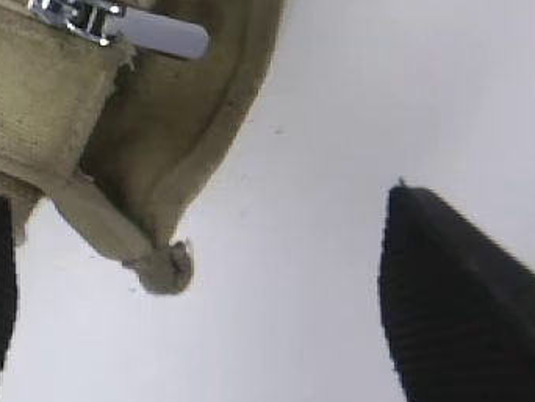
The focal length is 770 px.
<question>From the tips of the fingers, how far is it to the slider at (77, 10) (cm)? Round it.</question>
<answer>8 cm.</answer>
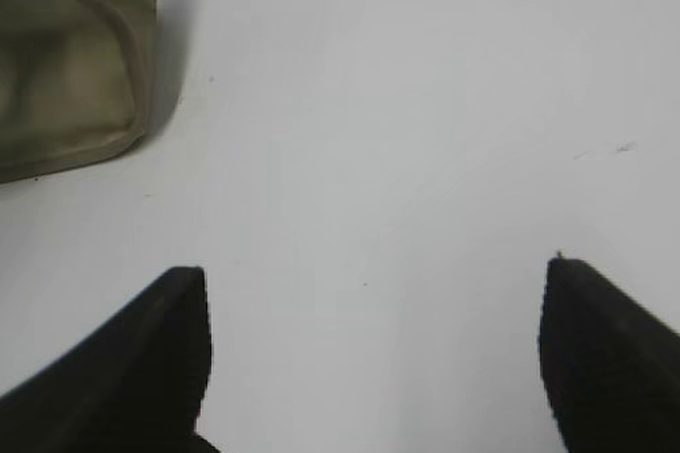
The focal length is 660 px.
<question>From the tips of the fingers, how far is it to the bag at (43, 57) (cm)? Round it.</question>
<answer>35 cm.</answer>
